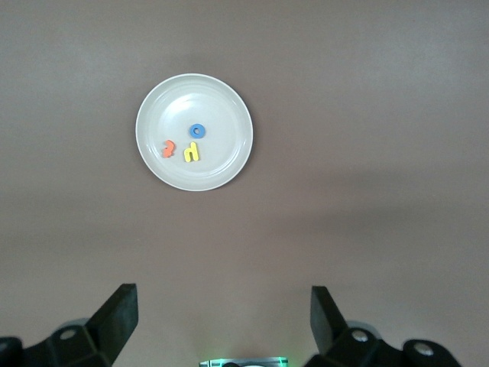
Operator: I'm about to grab the beige plate at [218, 115]. How wide is it in inches?
Robot: 7.9
Operator: Estimate how far from the lens the beige plate at [218, 115] is. Give it in inches.
Robot: 20.3
